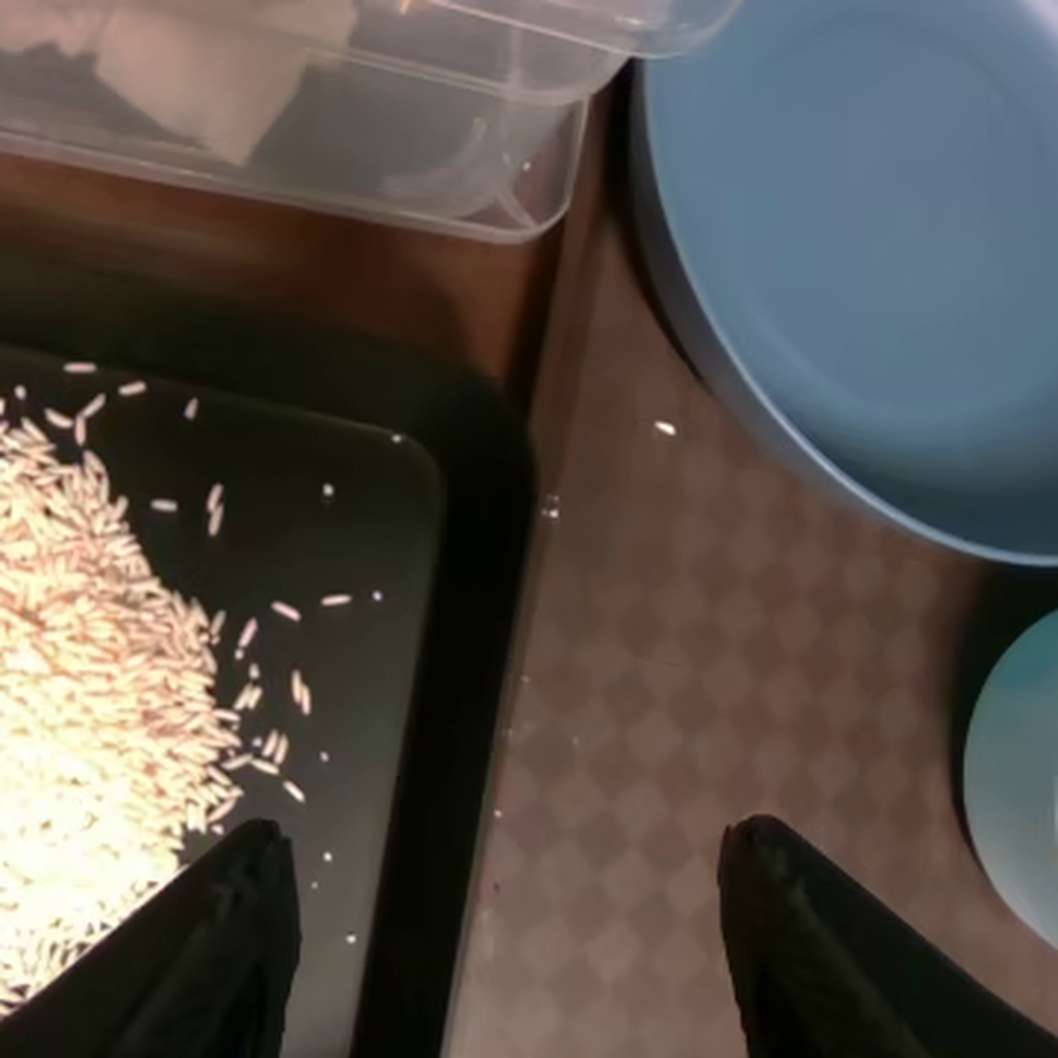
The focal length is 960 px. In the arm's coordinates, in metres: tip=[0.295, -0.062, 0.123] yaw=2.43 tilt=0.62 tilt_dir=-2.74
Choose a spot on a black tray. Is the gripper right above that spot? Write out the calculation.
Black tray: at (333, 409)
Where the gripper would land: (327, 723)
Offset right in the image ~ -0.001 m
Offset up in the image ~ 0.072 m
Image right, in the arm's axes = (cos(yaw), sin(yaw)) = (cos(2.43), sin(2.43)) = (-0.757, 0.653)
Image up, in the arm's axes = (-sin(yaw), cos(yaw)) = (-0.653, -0.757)
Move = offset right * image right + offset up * image up = -0.001 * (-0.757, 0.653) + 0.072 * (-0.653, -0.757) = (-0.046, -0.055) m
Target = tip + move = (0.295, -0.062) + (-0.046, -0.055) = (0.249, -0.117) m
Length of the move = sqrt((-0.046)**2 + (-0.055)**2) = 0.072 m
Lined up (within 0.02 m)? 0.072 >= 0.02, so no
